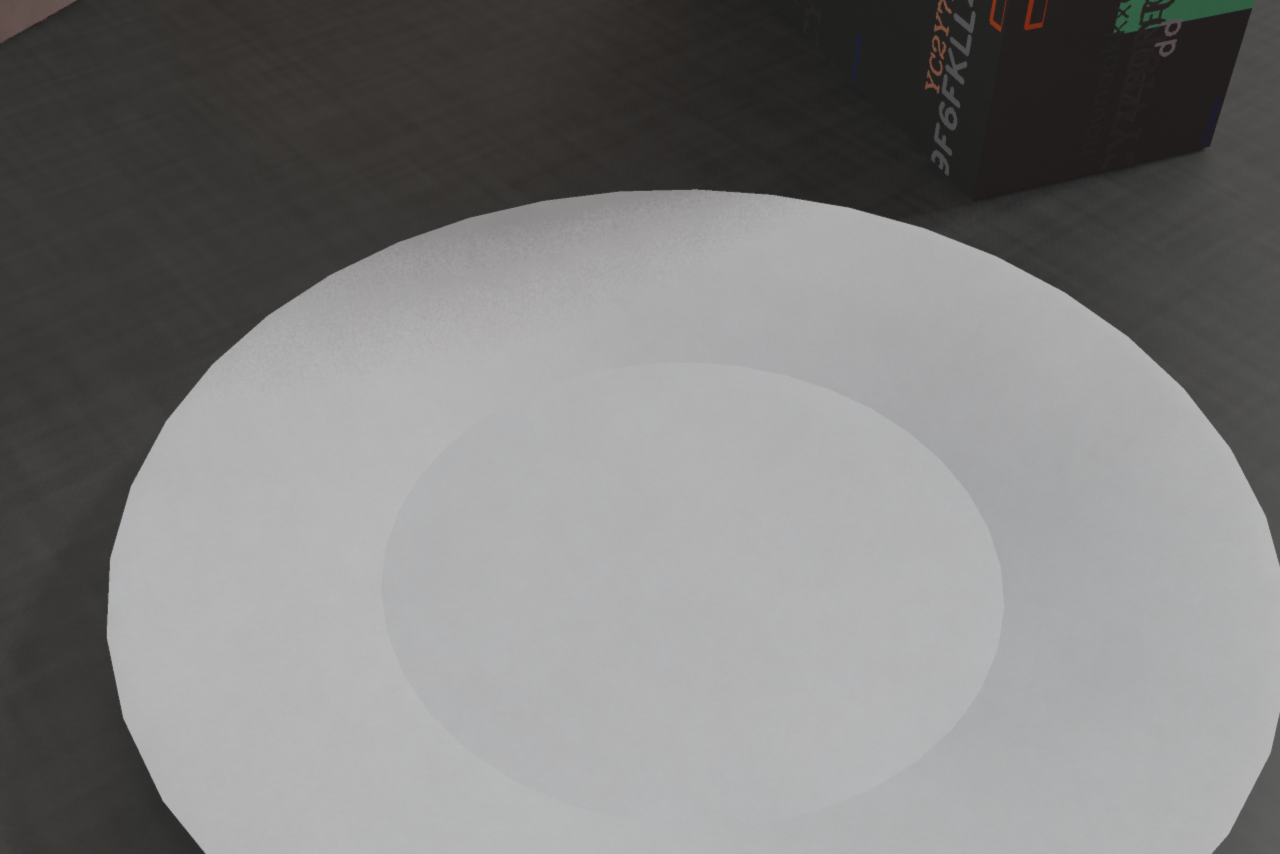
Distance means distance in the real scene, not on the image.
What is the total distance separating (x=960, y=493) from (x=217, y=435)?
0.116 metres

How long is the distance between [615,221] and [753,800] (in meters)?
0.118

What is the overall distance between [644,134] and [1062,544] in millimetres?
144

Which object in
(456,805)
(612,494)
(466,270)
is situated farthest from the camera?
(466,270)

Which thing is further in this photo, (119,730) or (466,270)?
(466,270)

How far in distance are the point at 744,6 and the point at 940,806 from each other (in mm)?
236

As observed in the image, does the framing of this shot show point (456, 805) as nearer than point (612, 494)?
Yes

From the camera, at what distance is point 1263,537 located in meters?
0.208

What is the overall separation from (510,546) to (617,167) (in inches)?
4.49

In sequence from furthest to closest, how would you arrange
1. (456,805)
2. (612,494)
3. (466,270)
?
(466,270), (612,494), (456,805)

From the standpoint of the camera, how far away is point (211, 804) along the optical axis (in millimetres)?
174

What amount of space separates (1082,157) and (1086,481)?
0.104 meters

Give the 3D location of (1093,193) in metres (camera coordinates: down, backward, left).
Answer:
(-0.048, -0.302, -0.093)

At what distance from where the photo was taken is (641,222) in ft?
0.878

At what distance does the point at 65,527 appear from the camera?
230 mm

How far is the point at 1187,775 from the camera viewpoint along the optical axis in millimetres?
179

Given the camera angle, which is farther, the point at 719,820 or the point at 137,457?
the point at 137,457

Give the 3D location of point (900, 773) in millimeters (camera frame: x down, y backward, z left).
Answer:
(45, -192, -34)

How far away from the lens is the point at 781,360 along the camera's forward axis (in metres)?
0.253

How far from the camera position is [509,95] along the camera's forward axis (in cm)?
33.1

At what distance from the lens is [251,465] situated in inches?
8.75

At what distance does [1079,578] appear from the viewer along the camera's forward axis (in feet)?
0.693

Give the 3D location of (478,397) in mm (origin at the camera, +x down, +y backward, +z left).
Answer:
(-5, -245, 27)
